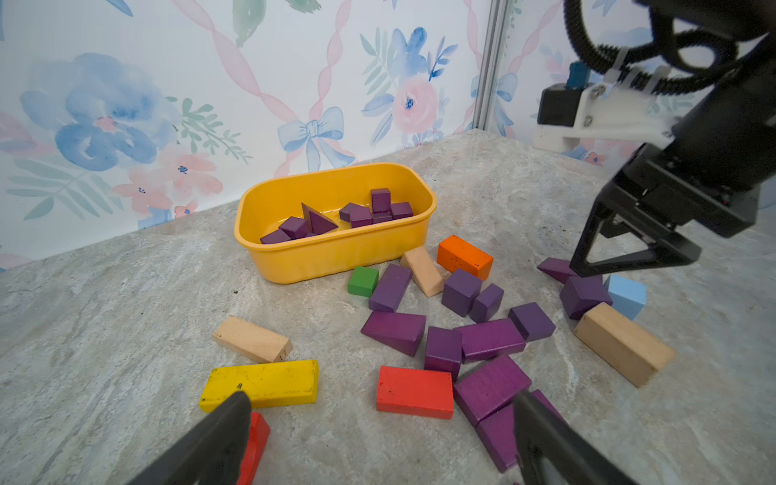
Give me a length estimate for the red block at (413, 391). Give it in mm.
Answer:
59
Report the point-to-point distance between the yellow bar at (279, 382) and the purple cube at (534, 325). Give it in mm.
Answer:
238
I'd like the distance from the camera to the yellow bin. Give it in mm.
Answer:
298
